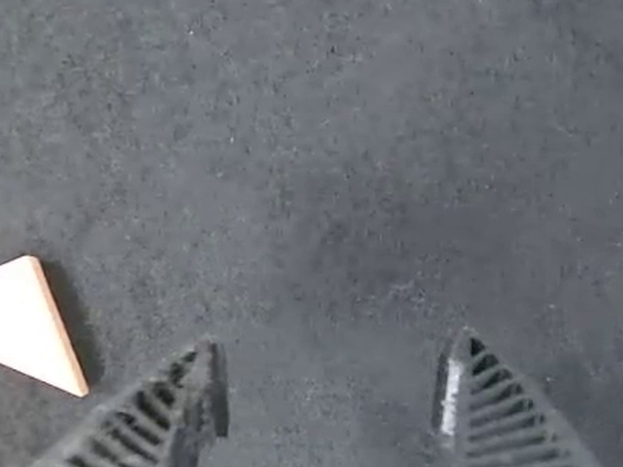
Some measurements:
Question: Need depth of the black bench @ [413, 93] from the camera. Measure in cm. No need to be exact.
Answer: around 17 cm

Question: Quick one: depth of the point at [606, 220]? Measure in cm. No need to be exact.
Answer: around 17 cm

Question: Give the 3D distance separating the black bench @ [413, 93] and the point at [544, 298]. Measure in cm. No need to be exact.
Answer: around 6 cm

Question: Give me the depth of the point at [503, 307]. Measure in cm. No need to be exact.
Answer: around 17 cm

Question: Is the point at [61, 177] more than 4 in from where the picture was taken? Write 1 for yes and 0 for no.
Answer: 1

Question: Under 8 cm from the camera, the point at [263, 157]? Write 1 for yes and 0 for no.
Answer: 0

